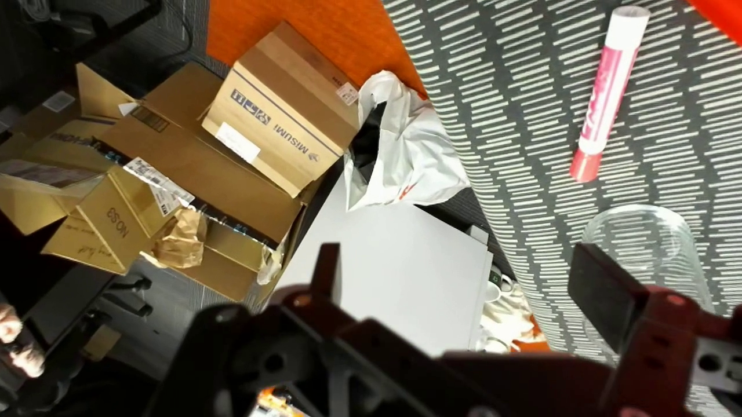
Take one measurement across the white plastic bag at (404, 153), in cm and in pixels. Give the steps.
Physical size ~ 32.0 cm
Edge pixels: (399, 80), (408, 203)
Apparent size = sqrt((408 - 399)**2 + (203 - 80)**2) = 123 px
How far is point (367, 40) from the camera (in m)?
0.95
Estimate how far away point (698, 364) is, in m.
0.12
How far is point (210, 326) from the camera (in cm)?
10.2
